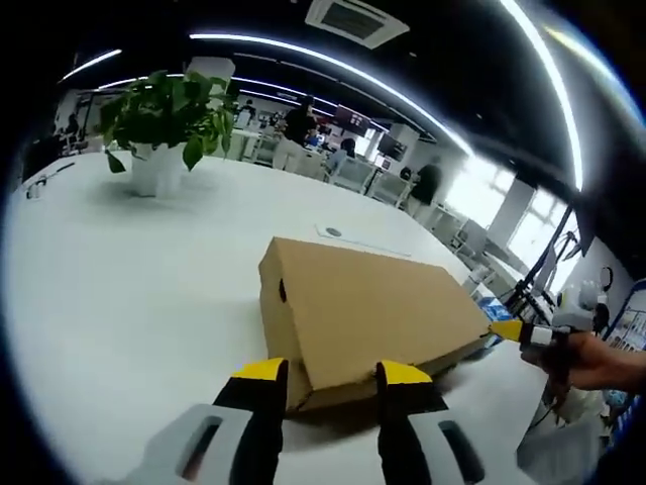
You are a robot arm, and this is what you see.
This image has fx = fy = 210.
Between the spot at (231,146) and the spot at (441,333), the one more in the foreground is the spot at (441,333).
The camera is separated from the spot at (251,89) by 4.2 metres.
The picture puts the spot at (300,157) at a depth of 2.5 metres.
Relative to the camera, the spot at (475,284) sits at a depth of 0.4 metres.
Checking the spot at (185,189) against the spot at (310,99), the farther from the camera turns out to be the spot at (310,99).
